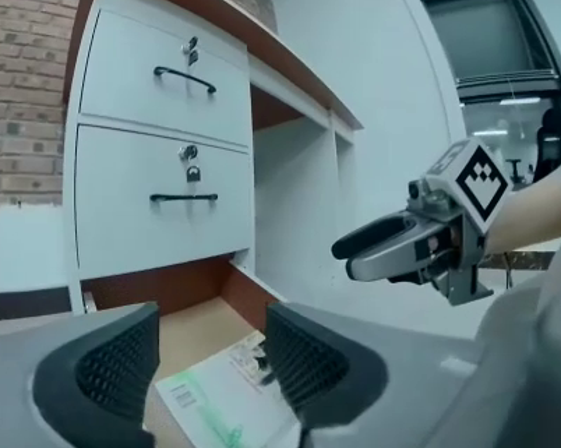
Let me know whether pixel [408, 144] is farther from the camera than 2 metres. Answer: No.
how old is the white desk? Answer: Can't tell the desk's age from a photo.
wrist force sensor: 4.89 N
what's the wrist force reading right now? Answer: 4.89 N
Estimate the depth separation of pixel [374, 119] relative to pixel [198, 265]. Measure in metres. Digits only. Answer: 0.865
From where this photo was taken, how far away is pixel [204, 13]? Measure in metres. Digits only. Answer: 0.260
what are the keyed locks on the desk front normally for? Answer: keeping the contents secure
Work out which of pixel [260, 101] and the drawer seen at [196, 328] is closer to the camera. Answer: drawer seen at [196, 328]
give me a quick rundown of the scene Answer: The view looks at a white desk unit with a wooden-edged top, next to a brick wall. Its bottom compartment is open with some flat items inside, and the fingers of the gripper carrying the camera are in the foreground. Another gripper with a black and white marker on it is off to the right.
